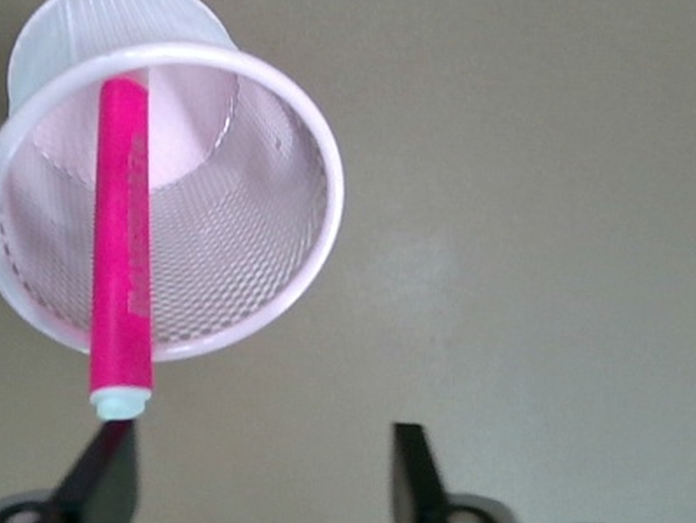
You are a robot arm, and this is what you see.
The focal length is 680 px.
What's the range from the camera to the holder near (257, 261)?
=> about 21.0 cm
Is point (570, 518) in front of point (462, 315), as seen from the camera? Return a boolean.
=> false
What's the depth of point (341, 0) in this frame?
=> about 25.8 cm
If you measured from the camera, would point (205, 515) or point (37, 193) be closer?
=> point (37, 193)
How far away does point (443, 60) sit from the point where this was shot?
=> about 28.9 cm
